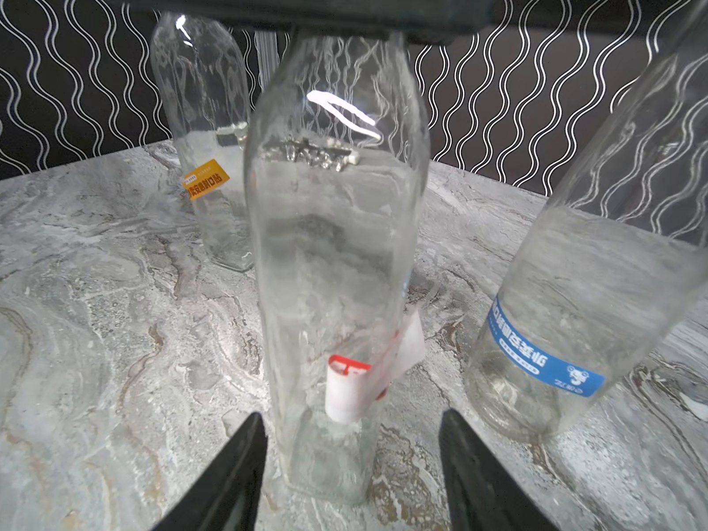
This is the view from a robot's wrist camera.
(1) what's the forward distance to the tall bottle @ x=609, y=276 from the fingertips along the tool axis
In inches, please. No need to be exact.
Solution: Around 2 in to go.
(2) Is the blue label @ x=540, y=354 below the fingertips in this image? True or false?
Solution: False.
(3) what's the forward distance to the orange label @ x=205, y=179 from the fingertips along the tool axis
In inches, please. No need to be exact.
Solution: Around 8 in to go.
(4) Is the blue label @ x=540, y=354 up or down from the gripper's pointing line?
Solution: In the gripper's frame, the vertical direction toward the blue label @ x=540, y=354 is down.
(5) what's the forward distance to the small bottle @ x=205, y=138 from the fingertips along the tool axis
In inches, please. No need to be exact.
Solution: Around 8 in to go.
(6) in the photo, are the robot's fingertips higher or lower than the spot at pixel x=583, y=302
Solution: The robot's fingertips are lower in the photo.
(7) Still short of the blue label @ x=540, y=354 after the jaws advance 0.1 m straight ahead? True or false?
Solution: False.
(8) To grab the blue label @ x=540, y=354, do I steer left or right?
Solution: That's right.
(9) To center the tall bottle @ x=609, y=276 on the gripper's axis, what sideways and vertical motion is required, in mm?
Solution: The gripper should go 113 mm right and 23 mm up.
